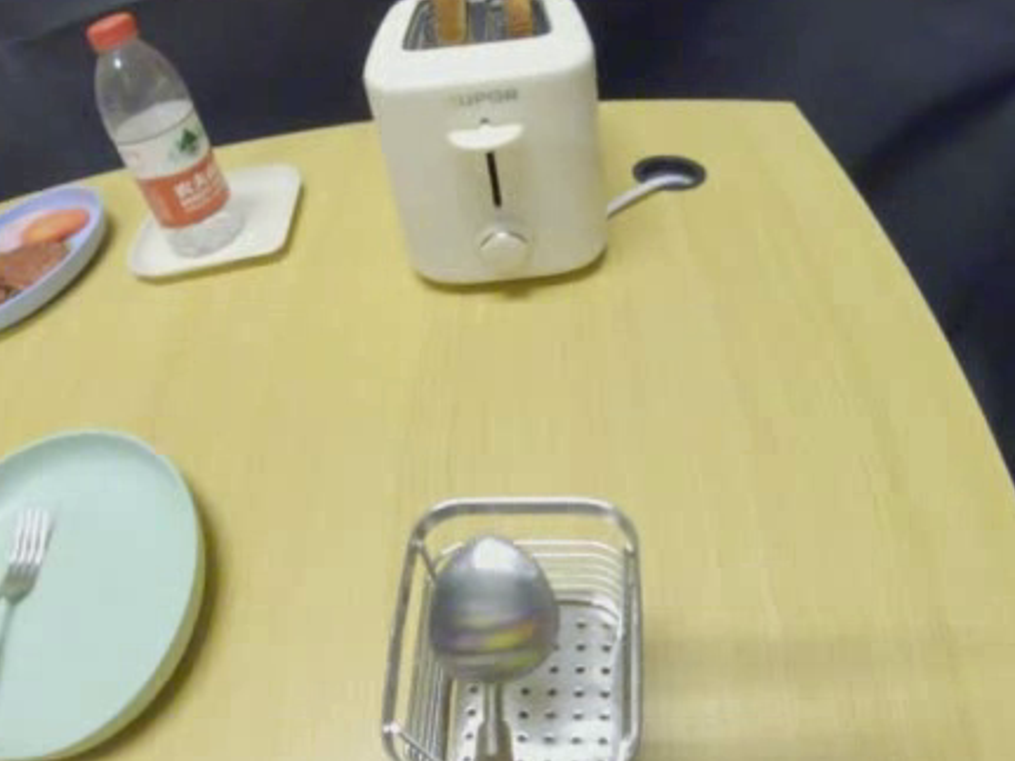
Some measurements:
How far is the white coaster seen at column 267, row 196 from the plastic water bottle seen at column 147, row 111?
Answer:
Looks like 157 mm.
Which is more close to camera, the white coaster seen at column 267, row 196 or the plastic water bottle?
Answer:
The nearer one is the plastic water bottle.
